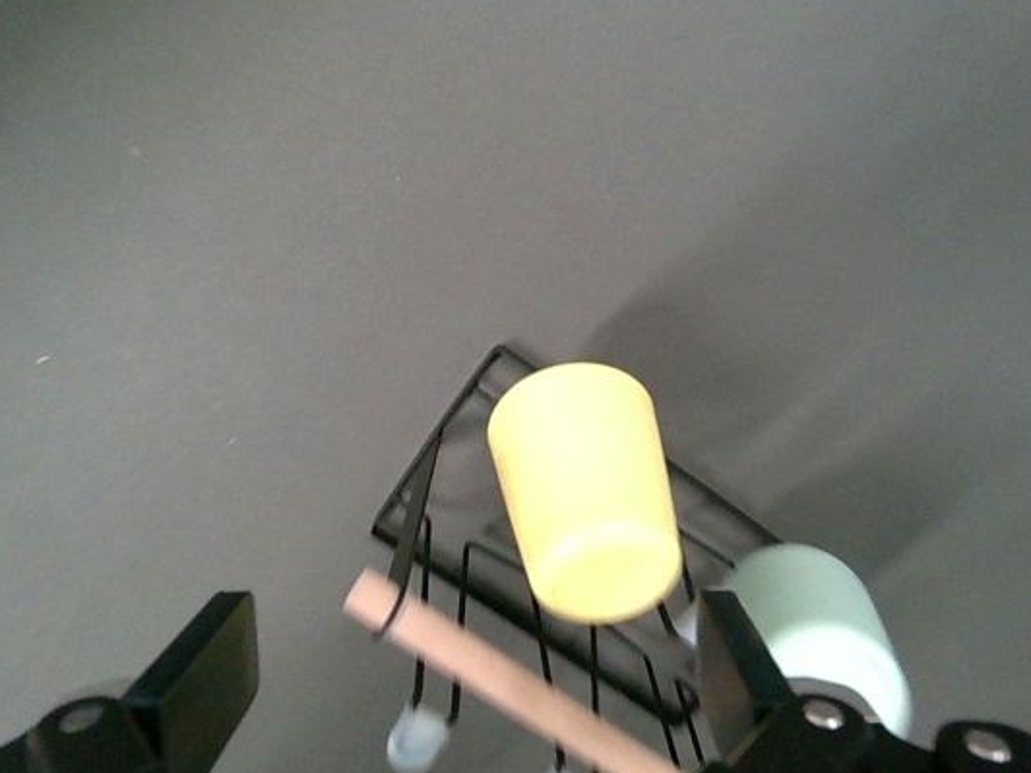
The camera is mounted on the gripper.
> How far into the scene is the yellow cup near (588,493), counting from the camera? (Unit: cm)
27 cm
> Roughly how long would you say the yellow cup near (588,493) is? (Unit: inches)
4 in
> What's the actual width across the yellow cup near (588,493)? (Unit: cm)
6 cm
